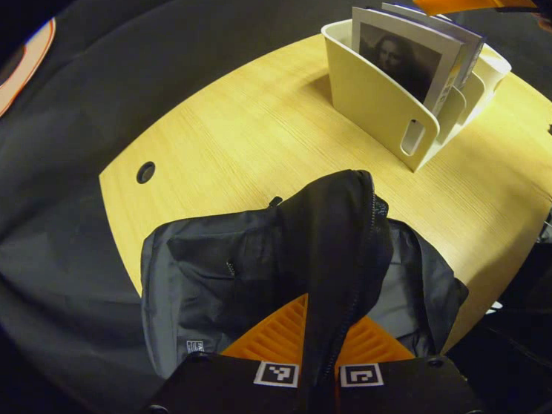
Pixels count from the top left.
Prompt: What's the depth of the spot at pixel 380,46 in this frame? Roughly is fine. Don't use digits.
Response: Two hundred fifteen millimetres.

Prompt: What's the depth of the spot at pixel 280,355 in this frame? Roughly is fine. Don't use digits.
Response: Eighty-one millimetres.

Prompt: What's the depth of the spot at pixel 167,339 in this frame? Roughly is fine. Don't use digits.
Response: Two hundred sixty-five millimetres.

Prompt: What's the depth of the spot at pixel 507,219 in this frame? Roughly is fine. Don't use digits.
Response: Two hundred fifty-three millimetres.

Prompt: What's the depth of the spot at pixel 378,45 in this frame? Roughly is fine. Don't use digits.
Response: Two hundred sixteen millimetres.

